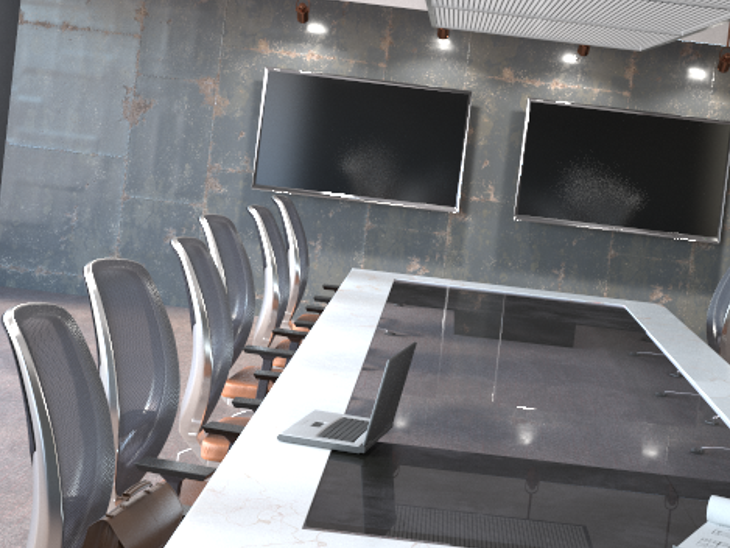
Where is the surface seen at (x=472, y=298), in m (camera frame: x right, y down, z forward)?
(0.60, 0.13, 7.69)

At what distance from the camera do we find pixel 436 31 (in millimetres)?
10678

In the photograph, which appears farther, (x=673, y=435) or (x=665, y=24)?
(x=665, y=24)

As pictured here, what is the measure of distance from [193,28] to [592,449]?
7.20 m

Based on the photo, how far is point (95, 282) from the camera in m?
4.17

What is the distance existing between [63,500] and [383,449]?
3.84 feet

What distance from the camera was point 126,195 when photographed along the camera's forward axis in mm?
10981

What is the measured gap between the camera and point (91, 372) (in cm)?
354

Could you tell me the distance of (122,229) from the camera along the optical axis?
11011 millimetres

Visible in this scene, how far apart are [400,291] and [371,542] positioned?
4.46 metres

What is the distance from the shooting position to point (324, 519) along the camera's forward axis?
11.0 feet

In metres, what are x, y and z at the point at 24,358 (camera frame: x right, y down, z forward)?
(-0.76, 0.19, 3.16)

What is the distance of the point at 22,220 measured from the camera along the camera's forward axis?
11054mm

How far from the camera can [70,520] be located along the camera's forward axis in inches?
129

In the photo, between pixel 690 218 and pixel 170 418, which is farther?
pixel 690 218

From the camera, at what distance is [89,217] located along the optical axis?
36.1 feet

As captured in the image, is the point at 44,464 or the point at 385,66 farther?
the point at 385,66

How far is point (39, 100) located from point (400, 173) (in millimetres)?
2892

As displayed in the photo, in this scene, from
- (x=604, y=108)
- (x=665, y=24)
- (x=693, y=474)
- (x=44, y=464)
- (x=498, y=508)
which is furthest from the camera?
(x=604, y=108)

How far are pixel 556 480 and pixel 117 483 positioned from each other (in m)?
1.33

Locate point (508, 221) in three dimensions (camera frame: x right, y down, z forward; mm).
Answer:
(1127, -410, 10809)

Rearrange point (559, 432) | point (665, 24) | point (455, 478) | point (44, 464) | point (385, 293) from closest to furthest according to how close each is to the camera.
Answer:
point (44, 464) → point (455, 478) → point (559, 432) → point (665, 24) → point (385, 293)

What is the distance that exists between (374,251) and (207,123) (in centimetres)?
165
